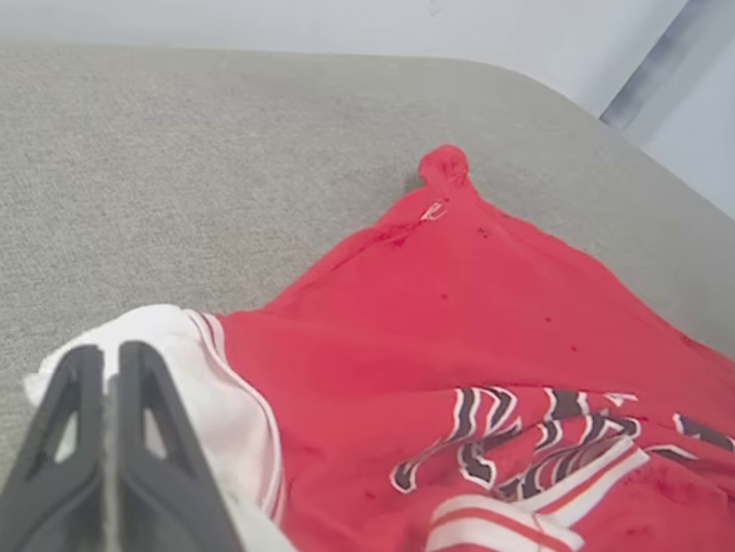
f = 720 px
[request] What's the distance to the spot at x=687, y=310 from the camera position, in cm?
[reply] 50.1
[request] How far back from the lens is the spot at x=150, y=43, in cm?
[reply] 70.9
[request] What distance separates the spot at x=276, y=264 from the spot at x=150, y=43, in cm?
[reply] 46.3
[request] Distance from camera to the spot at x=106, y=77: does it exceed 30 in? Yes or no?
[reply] no
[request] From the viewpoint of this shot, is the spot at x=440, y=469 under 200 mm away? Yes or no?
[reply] no
